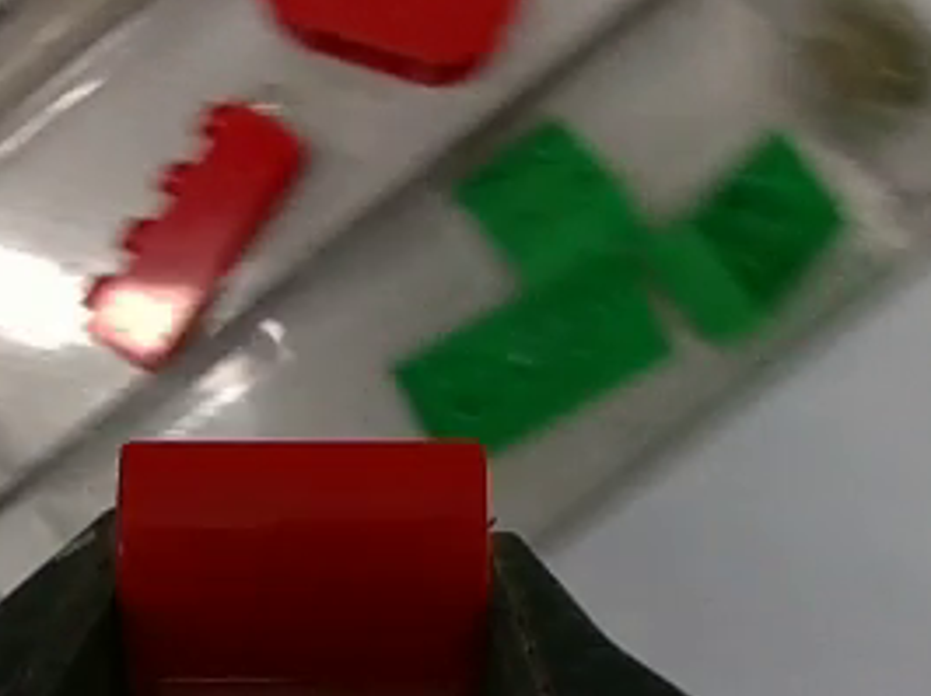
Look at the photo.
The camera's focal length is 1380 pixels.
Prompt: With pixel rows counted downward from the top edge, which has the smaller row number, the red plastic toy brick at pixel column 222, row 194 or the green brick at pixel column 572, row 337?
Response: the red plastic toy brick

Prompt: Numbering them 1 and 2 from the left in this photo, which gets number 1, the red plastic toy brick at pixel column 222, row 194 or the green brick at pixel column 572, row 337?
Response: the red plastic toy brick

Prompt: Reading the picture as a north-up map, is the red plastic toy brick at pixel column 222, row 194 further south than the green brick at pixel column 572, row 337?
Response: no

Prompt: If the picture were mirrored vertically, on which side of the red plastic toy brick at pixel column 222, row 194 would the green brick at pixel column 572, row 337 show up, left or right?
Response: right

